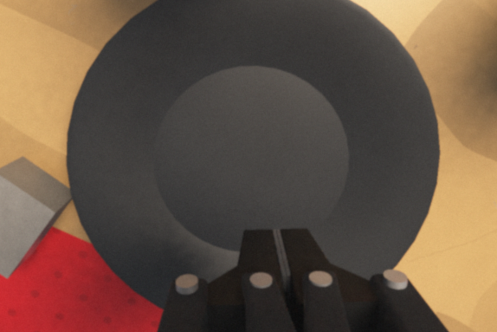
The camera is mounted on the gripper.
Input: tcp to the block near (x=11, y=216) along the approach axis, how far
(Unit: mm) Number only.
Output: 63
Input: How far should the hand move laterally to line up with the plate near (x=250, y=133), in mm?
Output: 4 left
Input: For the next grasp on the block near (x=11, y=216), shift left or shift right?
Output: left
